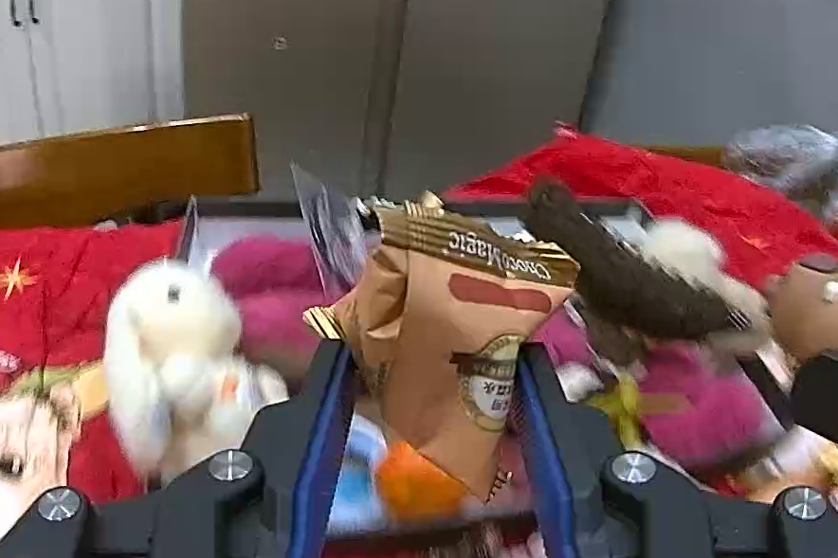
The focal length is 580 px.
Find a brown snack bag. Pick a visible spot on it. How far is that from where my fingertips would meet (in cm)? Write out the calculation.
Where the fingertips would meet: at (428, 351), depth ≈ 13.1 cm
Brown snack bag: at (439, 314), depth ≈ 9.8 cm
Forward = object depth - fingertip depth = 9.8 - 13.1 = -3.3 cm
Right of the fingertips ≈ 0.2 cm
Down from the fingertips ≈ -1.5 cm
Straight-line distance = sqrt(forward^2 + right^2 + down^2) = sqrt((-3.3)^2 + 0.2^2 + (-1.5)^2) = 3.6 cm
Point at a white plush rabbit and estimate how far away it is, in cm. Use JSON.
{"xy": [186, 399], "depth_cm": 17.6}
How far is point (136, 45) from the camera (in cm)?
136.6
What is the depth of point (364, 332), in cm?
10.1
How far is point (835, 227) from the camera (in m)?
0.492
